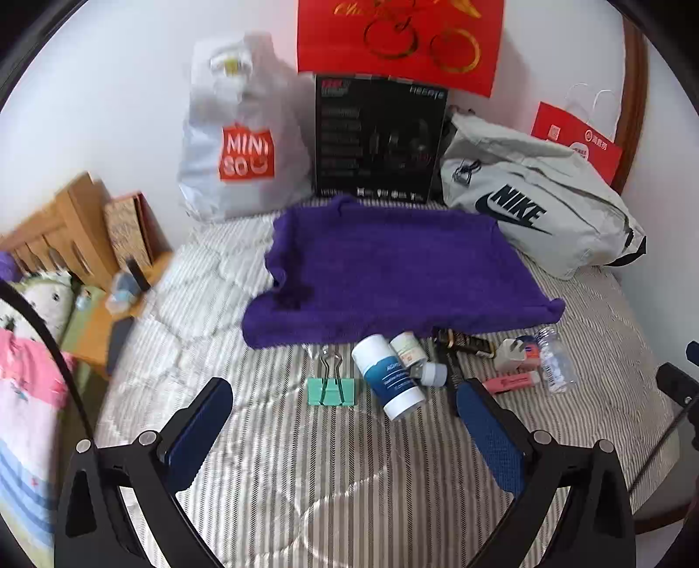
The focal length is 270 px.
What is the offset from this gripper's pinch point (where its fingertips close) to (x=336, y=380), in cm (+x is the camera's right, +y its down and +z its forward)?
(-0.8, 3.6, 10.9)

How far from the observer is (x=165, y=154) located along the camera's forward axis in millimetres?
451

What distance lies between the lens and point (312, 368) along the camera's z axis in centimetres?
25.7

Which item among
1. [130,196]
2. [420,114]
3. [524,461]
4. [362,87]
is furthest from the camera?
[130,196]

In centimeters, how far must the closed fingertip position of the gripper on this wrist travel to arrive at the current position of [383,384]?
9.7

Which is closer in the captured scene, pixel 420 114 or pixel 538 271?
pixel 420 114

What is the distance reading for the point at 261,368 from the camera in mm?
254

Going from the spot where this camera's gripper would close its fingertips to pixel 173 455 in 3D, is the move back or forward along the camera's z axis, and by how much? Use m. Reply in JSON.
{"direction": "back", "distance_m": 0.073}

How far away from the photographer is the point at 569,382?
235 mm

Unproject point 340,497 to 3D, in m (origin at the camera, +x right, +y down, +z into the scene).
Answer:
(-0.004, 0.157, 0.177)

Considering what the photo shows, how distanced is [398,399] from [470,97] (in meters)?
0.547

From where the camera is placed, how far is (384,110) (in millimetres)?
340

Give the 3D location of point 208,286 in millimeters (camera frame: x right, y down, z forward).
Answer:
(-185, -23, 327)

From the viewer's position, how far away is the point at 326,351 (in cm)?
27.0

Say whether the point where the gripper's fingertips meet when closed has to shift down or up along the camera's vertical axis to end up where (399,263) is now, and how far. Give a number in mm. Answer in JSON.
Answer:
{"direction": "up", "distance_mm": 89}

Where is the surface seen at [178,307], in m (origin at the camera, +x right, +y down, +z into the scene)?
(-0.218, 0.005, 0.301)

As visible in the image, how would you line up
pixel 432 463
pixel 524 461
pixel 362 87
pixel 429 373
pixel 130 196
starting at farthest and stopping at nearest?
1. pixel 130 196
2. pixel 362 87
3. pixel 429 373
4. pixel 432 463
5. pixel 524 461

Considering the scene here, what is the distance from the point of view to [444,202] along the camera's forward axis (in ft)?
1.546

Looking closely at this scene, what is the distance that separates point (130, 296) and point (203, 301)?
0.391 metres

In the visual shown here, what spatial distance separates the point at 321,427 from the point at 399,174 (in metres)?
0.415

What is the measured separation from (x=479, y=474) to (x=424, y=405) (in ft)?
0.289

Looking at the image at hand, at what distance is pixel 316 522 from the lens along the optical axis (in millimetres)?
161

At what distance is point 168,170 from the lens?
1.591 feet

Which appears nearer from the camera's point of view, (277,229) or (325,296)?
(325,296)

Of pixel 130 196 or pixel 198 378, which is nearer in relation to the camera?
pixel 198 378

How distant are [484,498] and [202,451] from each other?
9.04 inches

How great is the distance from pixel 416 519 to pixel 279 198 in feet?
1.531
